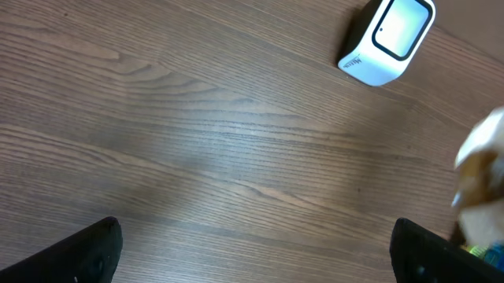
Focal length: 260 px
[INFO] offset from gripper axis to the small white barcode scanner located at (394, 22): Right: 8 in, up: 3 in.
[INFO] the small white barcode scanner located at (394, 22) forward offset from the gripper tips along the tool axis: 13 in.
